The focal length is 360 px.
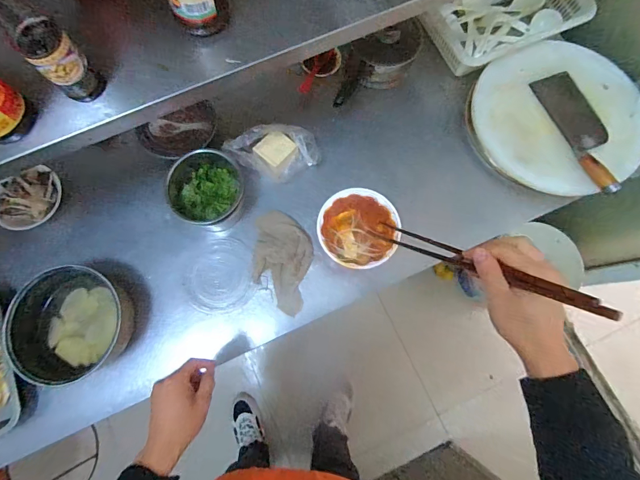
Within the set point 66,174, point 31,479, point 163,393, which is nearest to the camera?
point 163,393

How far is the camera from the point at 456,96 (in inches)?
34.68

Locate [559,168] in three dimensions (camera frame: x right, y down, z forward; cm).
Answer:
(50.9, -15.4, 81.3)

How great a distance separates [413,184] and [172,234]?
587 mm

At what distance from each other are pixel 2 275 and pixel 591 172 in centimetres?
124.9

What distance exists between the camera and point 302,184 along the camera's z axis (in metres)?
0.83

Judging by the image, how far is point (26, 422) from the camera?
0.67 metres

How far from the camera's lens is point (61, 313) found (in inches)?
27.72

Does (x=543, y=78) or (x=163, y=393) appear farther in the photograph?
(x=543, y=78)

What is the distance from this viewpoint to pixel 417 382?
1.51 meters

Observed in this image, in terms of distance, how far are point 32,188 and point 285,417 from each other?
3.777ft

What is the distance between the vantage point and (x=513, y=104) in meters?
0.85

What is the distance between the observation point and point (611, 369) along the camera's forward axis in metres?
1.75

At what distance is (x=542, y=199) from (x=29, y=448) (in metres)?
1.21

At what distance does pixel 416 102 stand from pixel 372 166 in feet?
0.60

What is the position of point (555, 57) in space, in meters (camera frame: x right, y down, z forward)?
(0.529, -0.413, 0.845)

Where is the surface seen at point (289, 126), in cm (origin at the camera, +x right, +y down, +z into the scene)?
(-6.6, -23.8, 75.3)

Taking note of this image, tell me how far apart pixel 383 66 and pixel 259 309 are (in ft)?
2.00

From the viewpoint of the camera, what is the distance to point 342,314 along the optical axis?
1487 millimetres

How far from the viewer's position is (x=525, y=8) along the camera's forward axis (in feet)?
3.05

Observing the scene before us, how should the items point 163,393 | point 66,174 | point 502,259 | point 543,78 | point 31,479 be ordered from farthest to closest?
point 31,479
point 543,78
point 66,174
point 163,393
point 502,259

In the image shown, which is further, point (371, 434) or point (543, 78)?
point (371, 434)

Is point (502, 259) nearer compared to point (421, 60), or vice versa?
point (502, 259)
